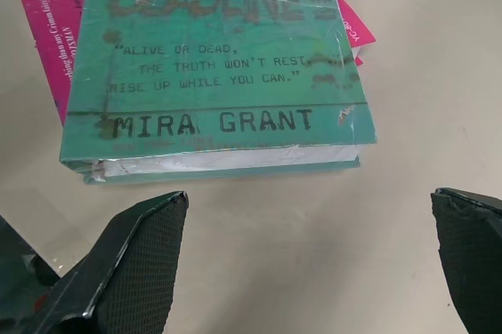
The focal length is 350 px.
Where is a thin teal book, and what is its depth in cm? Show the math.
Pixel: (215, 70)
Edges: (75, 68), (356, 68)
Apparent size = 356 - 75 = 281 px
Real size ~ 15.9 cm
Distance = focal length * real size / apparent size = 350 * 15.9 / 281 = 19.8 cm
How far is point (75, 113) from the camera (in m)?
0.17
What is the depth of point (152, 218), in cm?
7.8
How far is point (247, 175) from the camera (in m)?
0.21
